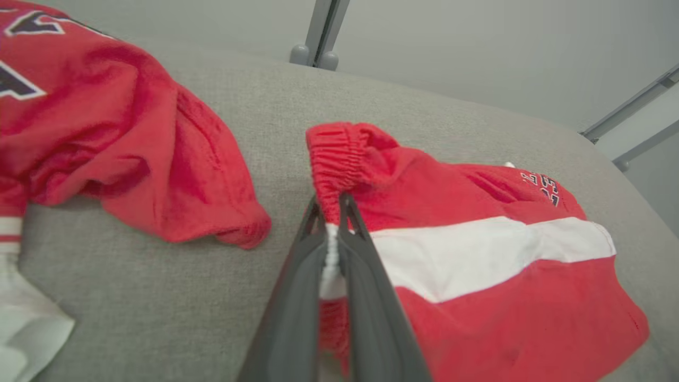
nearer the camera, the surface at (x=549, y=92) or the shorts at (x=477, y=254) ... the shorts at (x=477, y=254)
nearer the camera, the surface at (x=451, y=270) or the surface at (x=554, y=45) ... the surface at (x=451, y=270)
nearer the camera, the surface at (x=198, y=366) or the surface at (x=262, y=256) ... the surface at (x=198, y=366)
the surface at (x=76, y=55) camera range ... 5.4 inches
distance between the surface at (x=451, y=270) and the shorts at (x=477, y=254) ... 1.0 inches
the surface at (x=223, y=268) distance from viewpoint ... 5.6 inches
